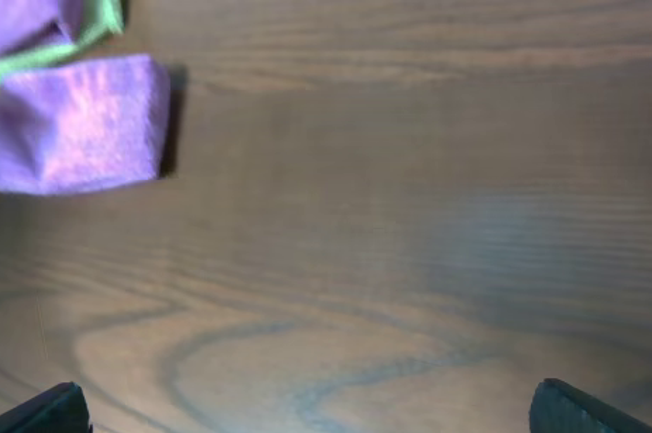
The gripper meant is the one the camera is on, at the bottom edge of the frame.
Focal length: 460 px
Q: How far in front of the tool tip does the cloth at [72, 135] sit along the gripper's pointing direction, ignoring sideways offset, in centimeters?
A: 29.7 centimeters
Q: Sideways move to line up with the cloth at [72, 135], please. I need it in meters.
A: 0.186 meters left
